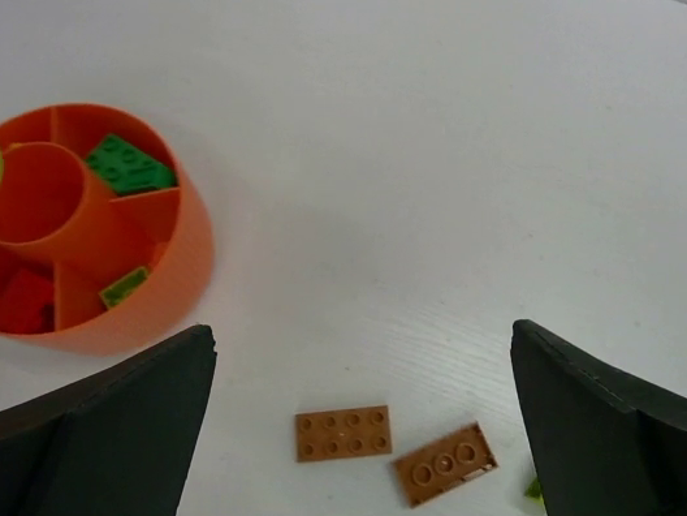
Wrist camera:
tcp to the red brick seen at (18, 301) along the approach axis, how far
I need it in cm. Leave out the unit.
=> 11.3
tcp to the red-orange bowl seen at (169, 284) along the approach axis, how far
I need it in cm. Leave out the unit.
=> 10.6
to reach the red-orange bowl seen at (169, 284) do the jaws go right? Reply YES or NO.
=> NO
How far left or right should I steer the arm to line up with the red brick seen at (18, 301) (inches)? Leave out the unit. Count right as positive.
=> -8.9
